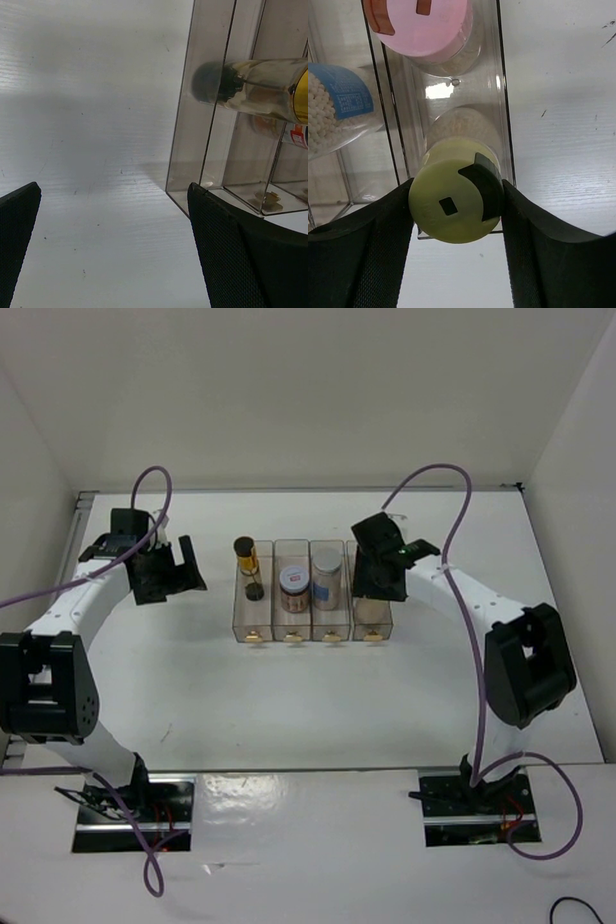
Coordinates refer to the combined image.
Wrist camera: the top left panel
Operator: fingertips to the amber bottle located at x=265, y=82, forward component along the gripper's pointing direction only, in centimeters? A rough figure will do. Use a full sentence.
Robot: Along where the gripper points, the separation between its tips and the amber bottle located at x=265, y=82 is 7 centimeters.
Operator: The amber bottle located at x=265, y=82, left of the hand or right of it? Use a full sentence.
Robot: The amber bottle located at x=265, y=82 lies to the gripper's right.
